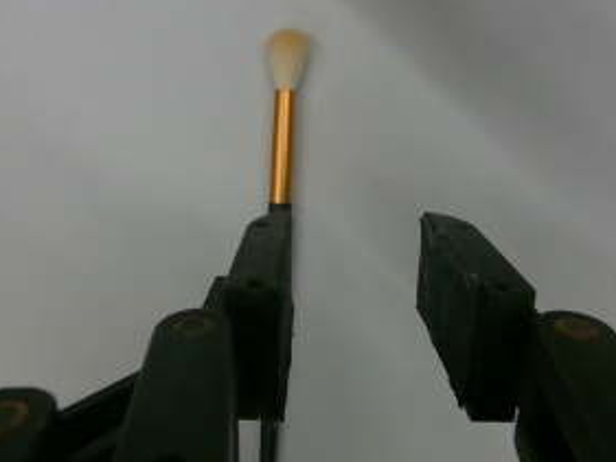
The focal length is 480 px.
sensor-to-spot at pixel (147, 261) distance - 16 cm
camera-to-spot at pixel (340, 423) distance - 16 cm
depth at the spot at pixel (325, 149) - 15 cm
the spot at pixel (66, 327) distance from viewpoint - 17 cm
